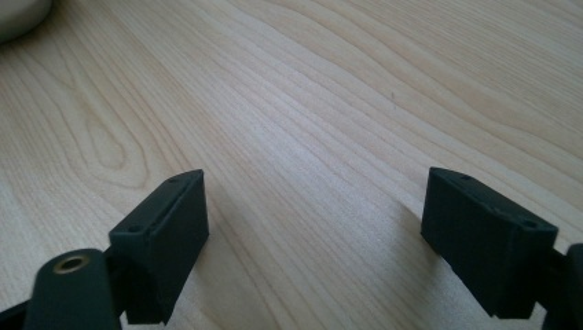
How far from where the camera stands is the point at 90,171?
114 millimetres

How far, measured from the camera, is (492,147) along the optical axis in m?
0.121

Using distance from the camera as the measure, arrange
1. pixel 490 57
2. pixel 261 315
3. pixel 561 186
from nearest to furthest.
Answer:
pixel 261 315, pixel 561 186, pixel 490 57

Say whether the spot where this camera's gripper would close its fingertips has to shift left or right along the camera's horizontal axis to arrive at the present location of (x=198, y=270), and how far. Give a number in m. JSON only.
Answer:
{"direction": "left", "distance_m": 0.039}

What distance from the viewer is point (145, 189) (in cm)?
11.0

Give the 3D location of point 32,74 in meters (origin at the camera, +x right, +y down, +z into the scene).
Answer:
(-0.121, -0.042, 0.138)

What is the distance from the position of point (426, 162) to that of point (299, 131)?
5.2 centimetres

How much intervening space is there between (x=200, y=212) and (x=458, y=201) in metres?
0.068

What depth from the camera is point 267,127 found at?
12.4 cm

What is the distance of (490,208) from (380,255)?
43 mm

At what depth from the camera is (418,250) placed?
0.100m

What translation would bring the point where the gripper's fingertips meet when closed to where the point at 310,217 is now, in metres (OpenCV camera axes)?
(-0.002, 0.012, -0.007)

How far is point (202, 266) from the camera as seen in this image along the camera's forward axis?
3.83 inches

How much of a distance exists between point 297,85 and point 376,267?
8.3cm

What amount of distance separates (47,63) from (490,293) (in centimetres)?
19.4

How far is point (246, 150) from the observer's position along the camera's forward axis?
119 millimetres

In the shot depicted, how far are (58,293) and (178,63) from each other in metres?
0.118

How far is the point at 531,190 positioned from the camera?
112 millimetres

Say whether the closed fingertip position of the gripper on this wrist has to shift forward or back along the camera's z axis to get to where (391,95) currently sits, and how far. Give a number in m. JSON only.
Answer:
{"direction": "forward", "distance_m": 0.021}

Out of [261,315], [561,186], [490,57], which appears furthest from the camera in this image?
[490,57]

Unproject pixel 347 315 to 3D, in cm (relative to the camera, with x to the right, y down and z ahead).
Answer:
(1.7, 4.6, 9.1)

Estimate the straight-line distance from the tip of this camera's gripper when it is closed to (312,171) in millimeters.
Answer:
5

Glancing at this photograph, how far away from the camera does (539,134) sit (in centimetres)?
12.4

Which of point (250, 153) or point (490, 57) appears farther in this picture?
point (490, 57)

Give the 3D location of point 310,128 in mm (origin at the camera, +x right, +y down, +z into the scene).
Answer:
(8, -15, 124)

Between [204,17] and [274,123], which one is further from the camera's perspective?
[204,17]
